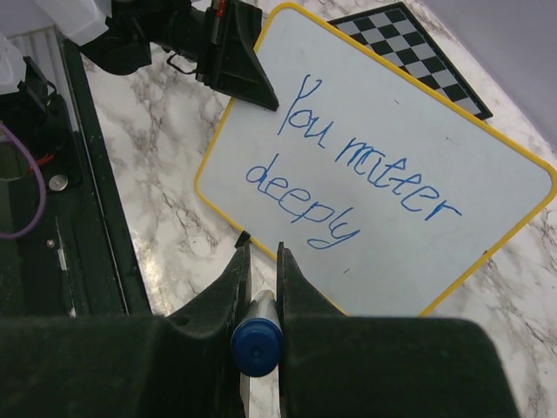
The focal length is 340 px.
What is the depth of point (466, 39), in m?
0.678
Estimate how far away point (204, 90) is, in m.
0.630
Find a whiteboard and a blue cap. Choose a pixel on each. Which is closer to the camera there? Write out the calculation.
Whiteboard: at (392, 192), depth: about 38.7 cm
Blue cap: at (256, 339), depth: about 6.8 cm
Compare the depths: 6.8 < 38.7
Answer: blue cap
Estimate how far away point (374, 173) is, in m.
0.391
